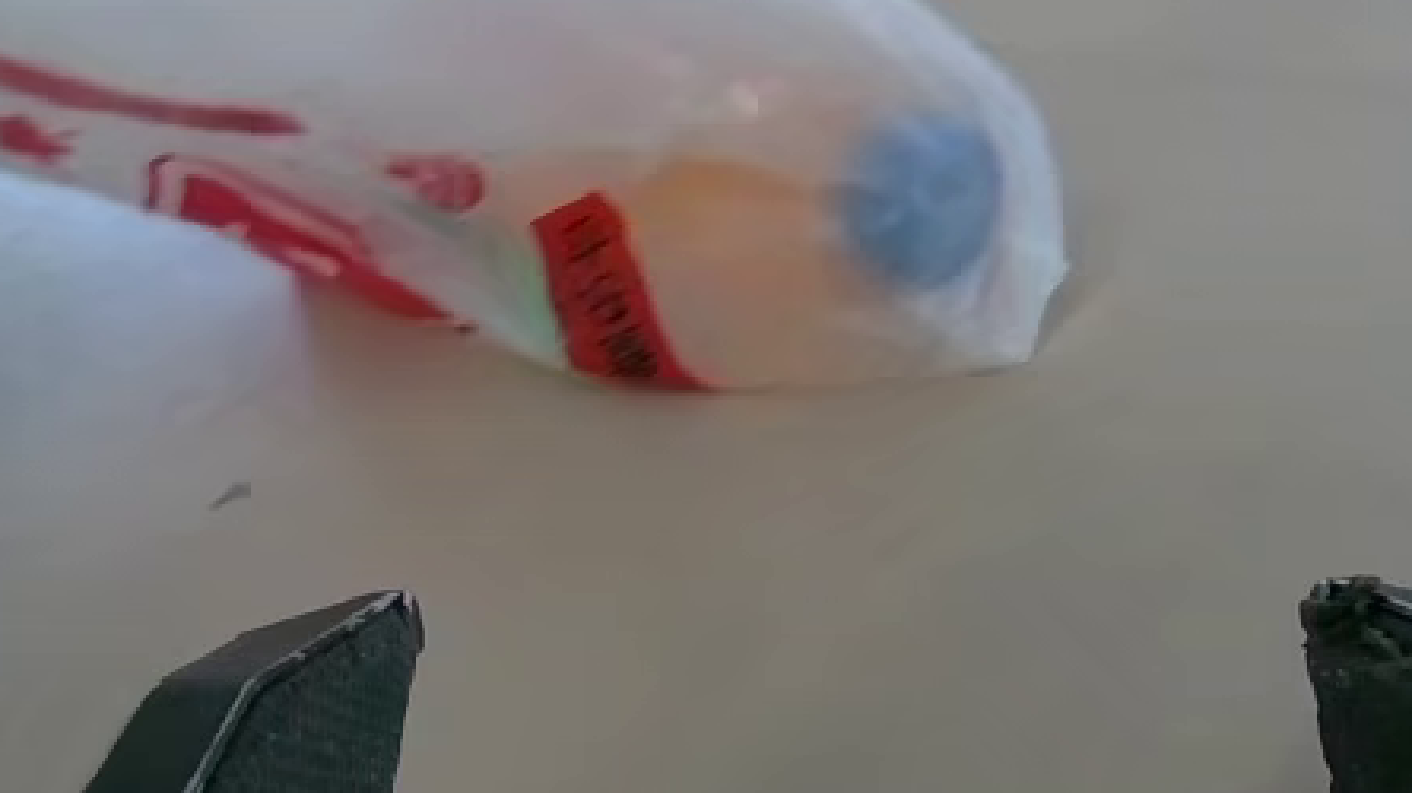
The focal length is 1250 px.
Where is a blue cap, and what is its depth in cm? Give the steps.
Pixel: (924, 198)
Edge pixels: (918, 112), (918, 293)
Apparent size = 293 - 112 = 181 px
Actual size ~ 3.0 cm
Depth = focal length * actual size / apparent size = 1250 * 3.0 / 181 = 20.7 cm
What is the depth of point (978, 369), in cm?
21.9
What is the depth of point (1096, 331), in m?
0.219
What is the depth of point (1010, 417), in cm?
20.7
